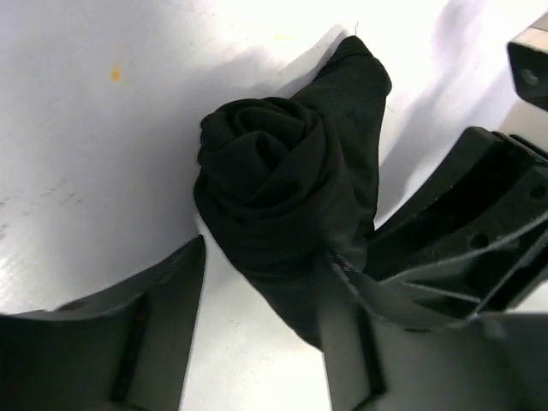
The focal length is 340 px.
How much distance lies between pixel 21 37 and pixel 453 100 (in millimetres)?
271

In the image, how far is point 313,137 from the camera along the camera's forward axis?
4.88 inches

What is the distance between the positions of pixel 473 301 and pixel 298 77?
154 millimetres

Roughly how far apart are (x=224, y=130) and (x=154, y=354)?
7.7cm

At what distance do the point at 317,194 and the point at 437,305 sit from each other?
127 millimetres

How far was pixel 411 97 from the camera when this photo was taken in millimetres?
218

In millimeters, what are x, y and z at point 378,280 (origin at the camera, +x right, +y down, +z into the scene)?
(58, 40, 184)

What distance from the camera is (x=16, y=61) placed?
8.8cm

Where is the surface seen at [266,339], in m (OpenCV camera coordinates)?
(-0.004, 0.089, 0.225)

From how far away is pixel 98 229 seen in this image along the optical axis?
0.121 m

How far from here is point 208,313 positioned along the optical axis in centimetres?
17.8

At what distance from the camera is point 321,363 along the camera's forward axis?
0.300 m

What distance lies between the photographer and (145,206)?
12.9 cm

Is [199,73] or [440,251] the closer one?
[199,73]

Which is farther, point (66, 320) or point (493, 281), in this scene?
point (493, 281)

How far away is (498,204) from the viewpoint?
0.164m

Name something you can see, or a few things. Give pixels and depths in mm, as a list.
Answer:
- black t-shirt (274, 171): 120 mm

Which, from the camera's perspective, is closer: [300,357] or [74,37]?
[74,37]
